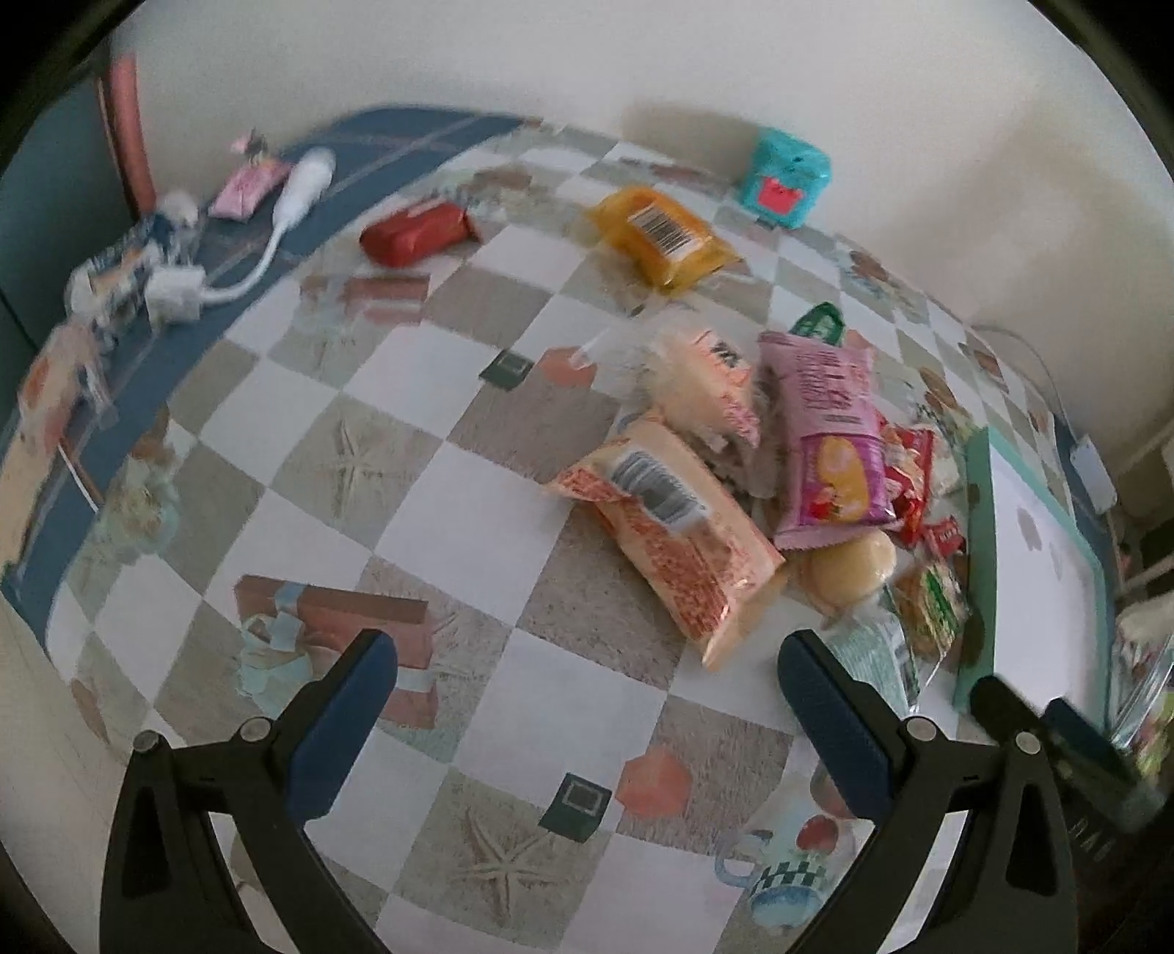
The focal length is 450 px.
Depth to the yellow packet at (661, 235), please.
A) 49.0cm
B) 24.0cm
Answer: B) 24.0cm
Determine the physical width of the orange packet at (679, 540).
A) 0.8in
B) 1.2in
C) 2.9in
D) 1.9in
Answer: D) 1.9in
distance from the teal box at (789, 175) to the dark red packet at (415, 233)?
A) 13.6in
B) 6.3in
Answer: A) 13.6in
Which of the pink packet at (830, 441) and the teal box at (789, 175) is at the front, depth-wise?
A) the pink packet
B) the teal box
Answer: A) the pink packet
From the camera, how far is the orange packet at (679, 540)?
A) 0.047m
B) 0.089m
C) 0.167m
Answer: C) 0.167m
